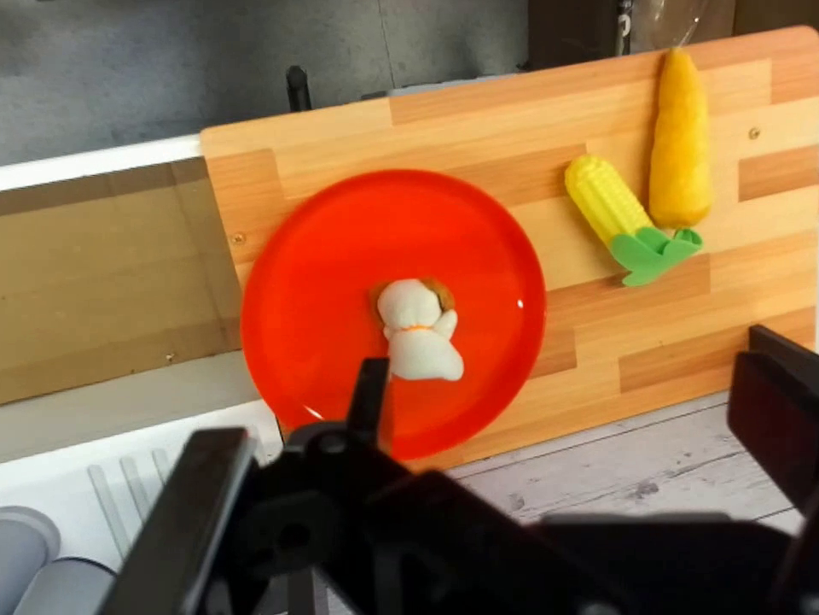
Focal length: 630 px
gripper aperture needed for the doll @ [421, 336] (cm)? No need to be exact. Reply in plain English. Edge to edge, the doll @ [421, 336] spans 4 centimeters.
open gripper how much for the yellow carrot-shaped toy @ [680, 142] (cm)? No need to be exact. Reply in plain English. The real width of the yellow carrot-shaped toy @ [680, 142] is roughly 3 centimeters.
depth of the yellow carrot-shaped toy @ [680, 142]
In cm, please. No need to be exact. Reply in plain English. Relative to the camera, the yellow carrot-shaped toy @ [680, 142] sits at a depth of 37 centimeters.
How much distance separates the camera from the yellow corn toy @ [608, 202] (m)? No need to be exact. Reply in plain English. The yellow corn toy @ [608, 202] has a depth from the camera of 0.37 meters.
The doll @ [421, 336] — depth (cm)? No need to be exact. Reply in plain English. The range from the camera to the doll @ [421, 336] is 35 centimeters.
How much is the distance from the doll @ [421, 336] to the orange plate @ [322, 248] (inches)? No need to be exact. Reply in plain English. Straight-line distance, the doll @ [421, 336] to the orange plate @ [322, 248]: 3 inches.
